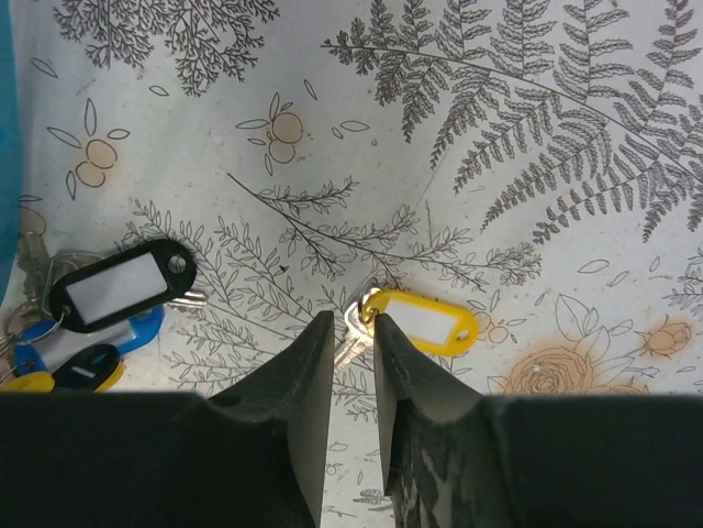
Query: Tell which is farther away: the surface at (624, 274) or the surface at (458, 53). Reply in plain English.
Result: The surface at (624, 274) is farther.
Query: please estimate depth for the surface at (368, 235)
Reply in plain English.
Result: I'd estimate 15.6 centimetres.
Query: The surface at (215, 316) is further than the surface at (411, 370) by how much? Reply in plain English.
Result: Approximately 7.0 centimetres.
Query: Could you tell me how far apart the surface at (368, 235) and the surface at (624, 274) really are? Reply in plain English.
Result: 10.6 centimetres
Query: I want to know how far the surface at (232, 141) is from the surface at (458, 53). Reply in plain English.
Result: That's roughly 7.8 centimetres.
